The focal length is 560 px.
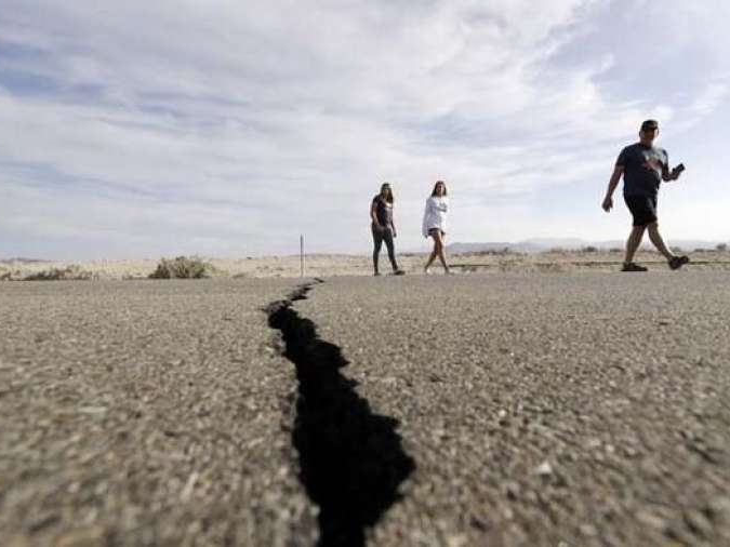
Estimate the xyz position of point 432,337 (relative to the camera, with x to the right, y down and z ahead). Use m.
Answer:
(0.23, 0.22, 1.93)

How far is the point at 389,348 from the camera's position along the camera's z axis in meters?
1.72

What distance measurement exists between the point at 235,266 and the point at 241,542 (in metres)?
16.5

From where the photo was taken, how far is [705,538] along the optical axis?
0.63 metres

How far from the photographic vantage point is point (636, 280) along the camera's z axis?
15.4ft

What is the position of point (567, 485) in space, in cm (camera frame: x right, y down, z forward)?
(27, 29, 76)

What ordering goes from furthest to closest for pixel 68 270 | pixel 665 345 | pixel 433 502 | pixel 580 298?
pixel 68 270 > pixel 580 298 > pixel 665 345 > pixel 433 502

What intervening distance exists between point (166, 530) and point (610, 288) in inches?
152

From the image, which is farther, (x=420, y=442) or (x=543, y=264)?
(x=543, y=264)

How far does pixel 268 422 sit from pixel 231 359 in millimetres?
546

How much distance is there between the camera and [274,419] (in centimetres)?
101

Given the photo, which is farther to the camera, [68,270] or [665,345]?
[68,270]

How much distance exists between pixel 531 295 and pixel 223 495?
9.81ft

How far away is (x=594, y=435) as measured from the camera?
938 mm

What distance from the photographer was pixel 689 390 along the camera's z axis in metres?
1.18

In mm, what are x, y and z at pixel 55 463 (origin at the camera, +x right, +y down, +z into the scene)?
(-433, 266, 784)

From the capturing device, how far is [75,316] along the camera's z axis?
2.39 metres

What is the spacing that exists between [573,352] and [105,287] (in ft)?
15.2

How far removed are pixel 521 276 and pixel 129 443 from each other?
552cm

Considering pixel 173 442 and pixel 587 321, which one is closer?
pixel 173 442

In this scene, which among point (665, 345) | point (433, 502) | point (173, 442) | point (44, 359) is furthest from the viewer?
point (665, 345)

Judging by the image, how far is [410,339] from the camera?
188cm

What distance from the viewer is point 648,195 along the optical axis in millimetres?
6252
